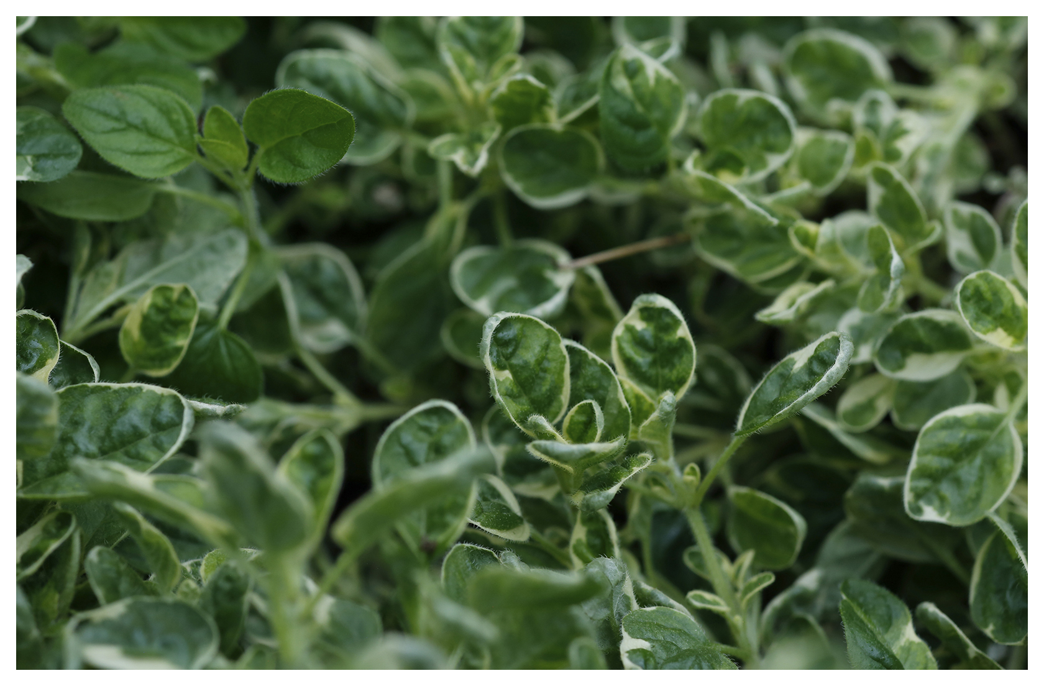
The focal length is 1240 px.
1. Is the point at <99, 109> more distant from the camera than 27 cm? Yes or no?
No
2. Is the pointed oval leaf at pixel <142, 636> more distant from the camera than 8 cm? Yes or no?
Yes
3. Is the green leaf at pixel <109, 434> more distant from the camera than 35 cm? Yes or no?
No
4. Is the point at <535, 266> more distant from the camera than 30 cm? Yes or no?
No
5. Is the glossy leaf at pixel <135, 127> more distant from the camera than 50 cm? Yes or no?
No
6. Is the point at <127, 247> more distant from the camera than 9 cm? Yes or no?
Yes
